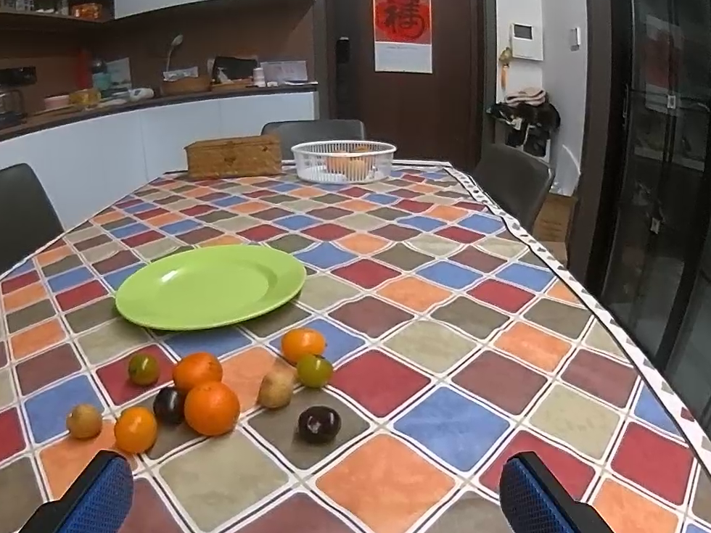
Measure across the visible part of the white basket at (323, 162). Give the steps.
Physical span ≈ 23.0 cm
Edge pixels: (295, 162), (392, 162)
Apparent span = 392 − 295 = 97 px
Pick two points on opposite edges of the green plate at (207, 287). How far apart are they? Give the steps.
Physical span ≈ 21.7 cm
Edge pixels: (115, 303), (305, 271)
Apparent span = √((305 − 115)² + (303 − 271)²) = 193 px
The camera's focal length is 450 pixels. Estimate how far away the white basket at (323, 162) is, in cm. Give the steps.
Depth = focal length × physical span / apparent span = 450 × 23.0 / 97 = 106.7 cm
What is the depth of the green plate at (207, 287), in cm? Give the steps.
Depth = focal length × physical span / apparent span = 450 × 21.7 / 193 = 50.6 cm
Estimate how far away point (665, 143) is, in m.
1.208
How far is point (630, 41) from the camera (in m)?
1.263
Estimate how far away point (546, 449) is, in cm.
28.0
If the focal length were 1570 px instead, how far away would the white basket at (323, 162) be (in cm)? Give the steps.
Depth = focal length × physical span / apparent span = 1570 × 23.0 / 97 = 372.3 cm
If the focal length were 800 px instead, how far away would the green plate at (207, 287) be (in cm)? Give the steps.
Depth = focal length × physical span / apparent span = 800 × 21.7 / 193 = 89.9 cm
